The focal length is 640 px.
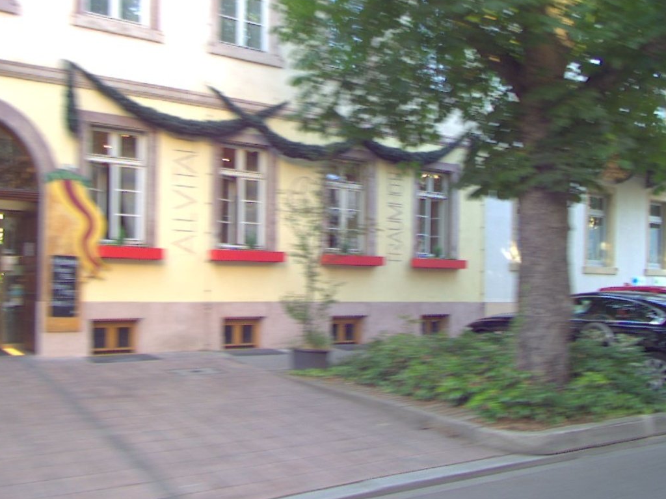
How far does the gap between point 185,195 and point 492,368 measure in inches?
250

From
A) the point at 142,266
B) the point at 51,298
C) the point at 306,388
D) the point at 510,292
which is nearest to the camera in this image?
the point at 510,292

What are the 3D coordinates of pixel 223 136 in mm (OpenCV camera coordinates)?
(-2010, -1983, 11609)

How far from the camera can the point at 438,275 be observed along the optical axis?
577 inches

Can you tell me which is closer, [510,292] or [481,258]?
[510,292]

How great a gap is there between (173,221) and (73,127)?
2.19 metres

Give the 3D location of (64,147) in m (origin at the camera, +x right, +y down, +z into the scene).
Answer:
(-4.27, -1.56, 9.87)

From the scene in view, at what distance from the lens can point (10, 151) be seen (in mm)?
11135

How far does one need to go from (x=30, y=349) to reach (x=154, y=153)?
3742mm

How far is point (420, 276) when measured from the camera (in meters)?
14.3

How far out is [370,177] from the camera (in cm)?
1354

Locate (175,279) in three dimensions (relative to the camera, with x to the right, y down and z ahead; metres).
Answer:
(-2.75, 0.51, 10.90)

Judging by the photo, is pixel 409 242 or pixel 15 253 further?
pixel 409 242

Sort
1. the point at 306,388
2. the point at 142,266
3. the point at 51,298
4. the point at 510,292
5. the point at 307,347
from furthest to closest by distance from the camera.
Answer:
the point at 142,266 > the point at 51,298 > the point at 307,347 > the point at 306,388 > the point at 510,292

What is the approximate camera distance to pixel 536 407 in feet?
21.5

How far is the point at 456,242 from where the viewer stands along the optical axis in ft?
49.1

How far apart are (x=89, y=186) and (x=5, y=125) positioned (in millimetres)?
1571

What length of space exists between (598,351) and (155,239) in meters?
6.90

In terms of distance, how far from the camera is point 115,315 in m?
10.3

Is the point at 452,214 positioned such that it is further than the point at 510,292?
Yes

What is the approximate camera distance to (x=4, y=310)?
10830 mm

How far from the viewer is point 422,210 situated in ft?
48.2

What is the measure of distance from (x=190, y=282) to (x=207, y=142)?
7.90 feet
